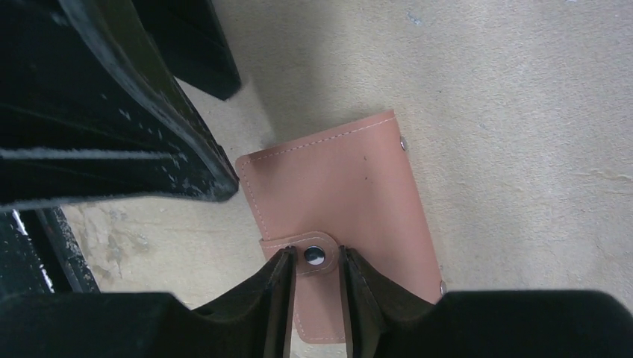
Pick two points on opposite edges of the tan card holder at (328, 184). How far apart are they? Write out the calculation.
True size ≈ 7.8 cm
Edge pixels: (267, 257), (422, 208)
Apparent size = √((422 - 267)² + (257 - 208)²) = 163 px
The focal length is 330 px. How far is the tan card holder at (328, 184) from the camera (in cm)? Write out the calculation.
Depth = focal length × true size / apparent size = 330 × 7.8 / 163 = 15.8 cm
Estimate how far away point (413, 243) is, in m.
0.14
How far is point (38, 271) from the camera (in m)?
0.23
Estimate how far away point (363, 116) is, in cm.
15.4
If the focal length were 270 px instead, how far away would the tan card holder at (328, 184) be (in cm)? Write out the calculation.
Depth = focal length × true size / apparent size = 270 × 7.8 / 163 = 12.9 cm
